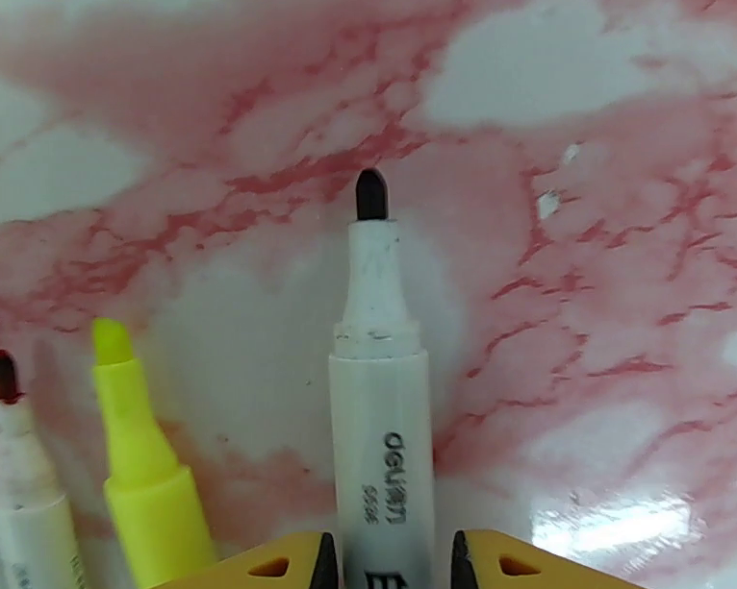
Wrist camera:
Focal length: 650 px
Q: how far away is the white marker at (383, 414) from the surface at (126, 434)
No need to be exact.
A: 4 centimeters
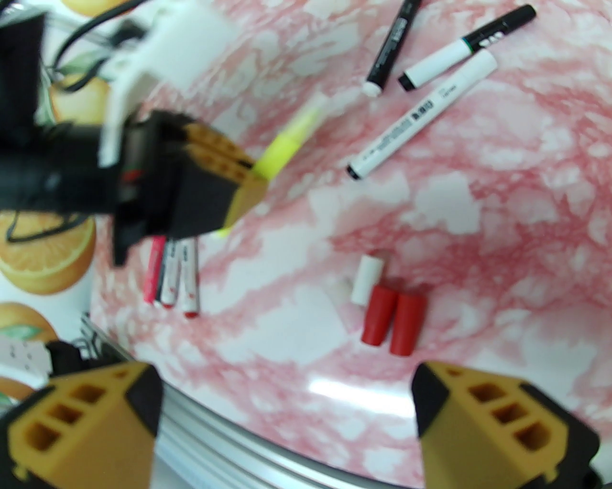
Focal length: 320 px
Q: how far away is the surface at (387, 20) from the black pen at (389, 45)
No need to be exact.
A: 5 centimeters
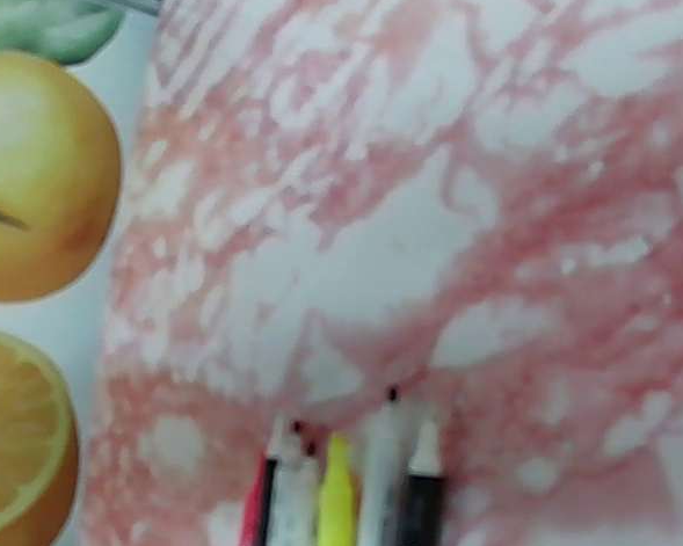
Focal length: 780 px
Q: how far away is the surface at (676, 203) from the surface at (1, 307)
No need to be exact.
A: 68 centimeters
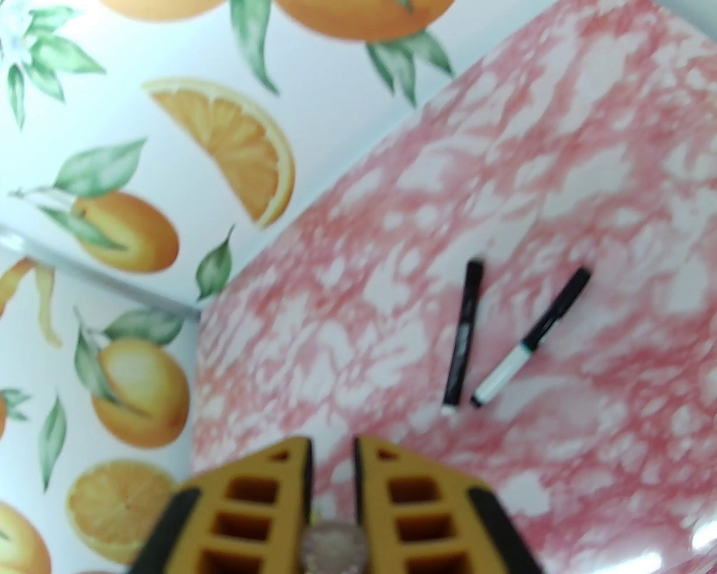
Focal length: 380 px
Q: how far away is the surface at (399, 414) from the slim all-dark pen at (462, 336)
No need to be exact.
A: 11 centimeters
